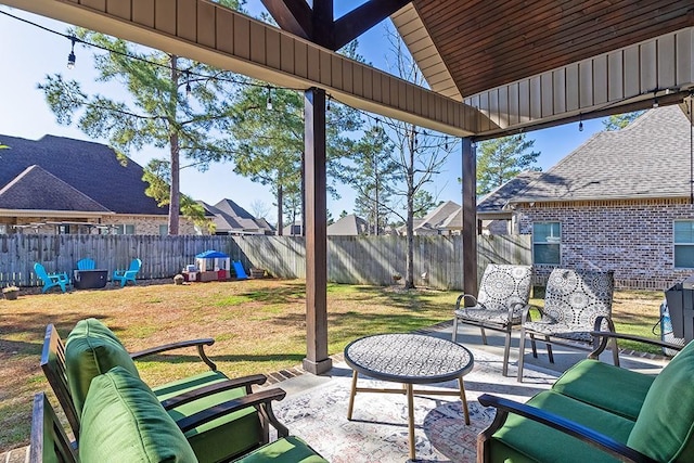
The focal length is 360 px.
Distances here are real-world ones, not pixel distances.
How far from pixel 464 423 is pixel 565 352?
2277mm

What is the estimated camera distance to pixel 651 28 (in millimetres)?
3693

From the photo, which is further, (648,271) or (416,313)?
(648,271)

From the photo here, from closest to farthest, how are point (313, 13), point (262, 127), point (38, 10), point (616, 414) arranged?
1. point (616, 414)
2. point (38, 10)
3. point (313, 13)
4. point (262, 127)

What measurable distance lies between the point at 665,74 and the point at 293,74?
12.2 ft

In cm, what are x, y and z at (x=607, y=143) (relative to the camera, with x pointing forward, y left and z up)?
(1060, -763, 257)

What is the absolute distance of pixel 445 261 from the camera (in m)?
9.31

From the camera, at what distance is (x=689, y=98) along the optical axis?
3.71 metres

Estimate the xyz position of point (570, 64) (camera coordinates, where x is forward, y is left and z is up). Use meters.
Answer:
(4.27, -2.64, 1.97)

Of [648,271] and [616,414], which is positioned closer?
[616,414]

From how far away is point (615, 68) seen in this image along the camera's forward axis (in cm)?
393

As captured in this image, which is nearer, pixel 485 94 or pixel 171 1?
pixel 171 1

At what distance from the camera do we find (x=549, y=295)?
3922 millimetres

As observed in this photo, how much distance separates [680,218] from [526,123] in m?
6.59

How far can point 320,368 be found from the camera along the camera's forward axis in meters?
3.45

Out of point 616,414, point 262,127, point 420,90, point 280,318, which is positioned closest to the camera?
point 616,414

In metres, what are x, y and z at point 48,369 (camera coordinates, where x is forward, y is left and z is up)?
(1.38, 1.14, -0.53)

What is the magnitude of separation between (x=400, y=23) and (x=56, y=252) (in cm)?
1036

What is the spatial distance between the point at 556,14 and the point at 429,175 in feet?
19.3

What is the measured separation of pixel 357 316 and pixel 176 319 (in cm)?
305

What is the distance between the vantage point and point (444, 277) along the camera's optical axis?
30.6 feet

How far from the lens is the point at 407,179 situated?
970 cm

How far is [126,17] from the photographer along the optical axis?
2316 mm
